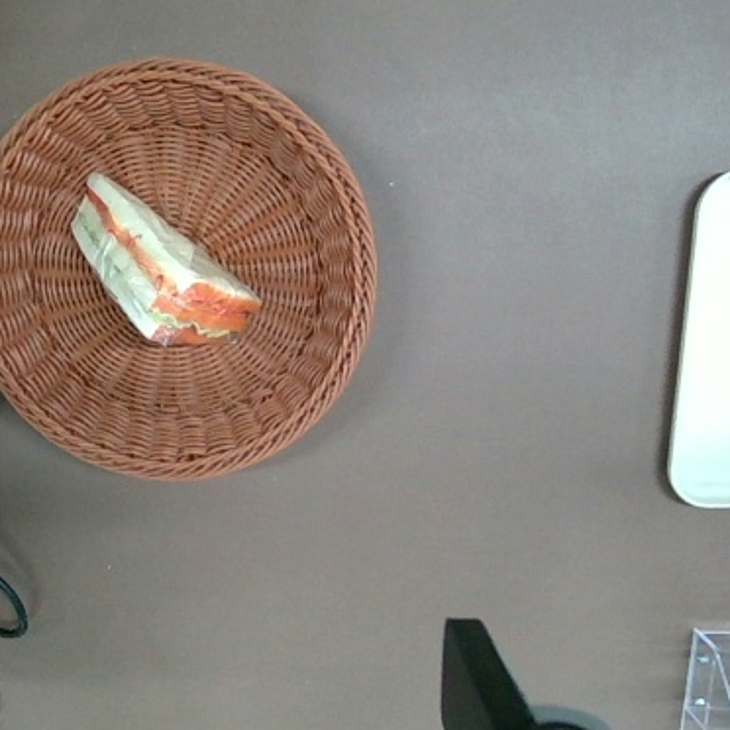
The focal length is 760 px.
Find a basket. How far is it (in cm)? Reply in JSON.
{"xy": [195, 136], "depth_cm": 55.0}
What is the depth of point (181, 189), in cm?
55.4
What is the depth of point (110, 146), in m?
0.552
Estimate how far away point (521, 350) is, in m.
0.594
